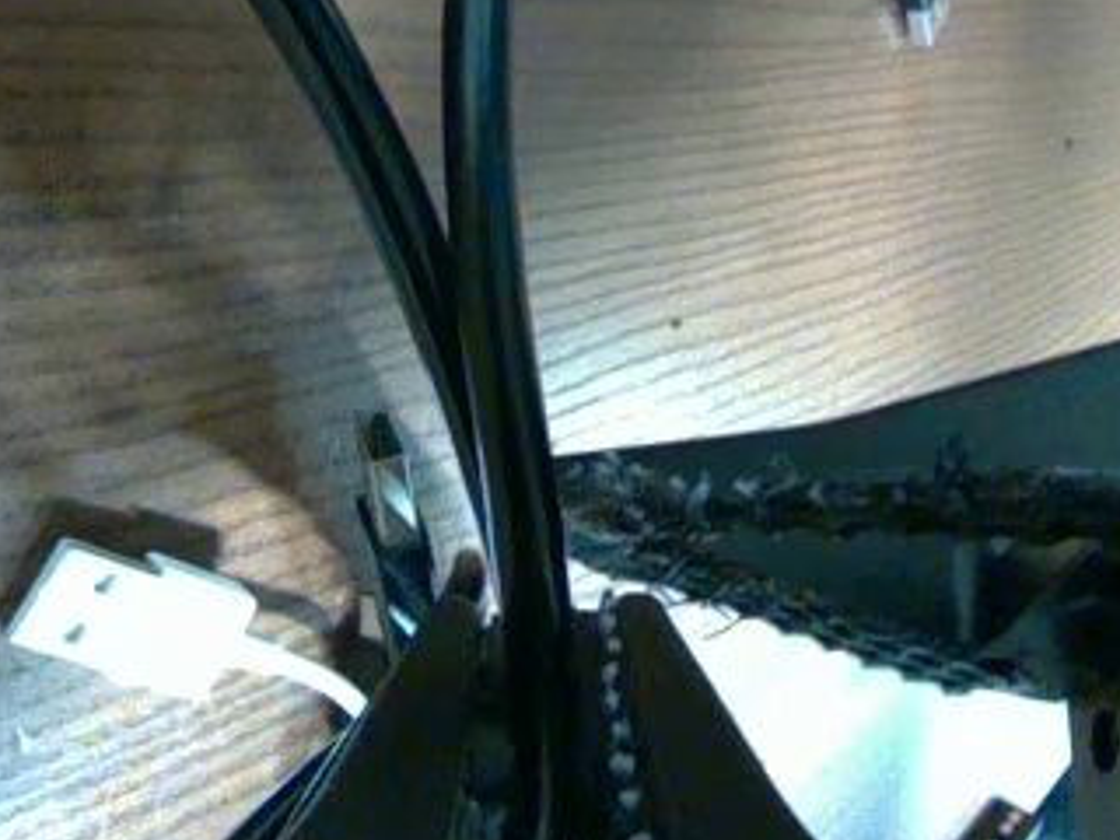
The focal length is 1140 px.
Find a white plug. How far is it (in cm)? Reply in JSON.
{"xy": [117, 617], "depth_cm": 13.3}
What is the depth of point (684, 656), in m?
0.082
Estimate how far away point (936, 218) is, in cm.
29.3
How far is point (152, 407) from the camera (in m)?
0.129
